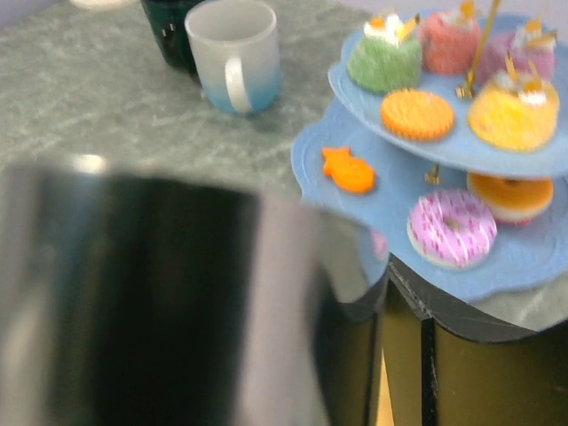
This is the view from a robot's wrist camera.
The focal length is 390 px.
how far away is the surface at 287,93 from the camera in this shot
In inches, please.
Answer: approximately 18 inches
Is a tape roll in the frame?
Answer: no
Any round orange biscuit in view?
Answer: yes
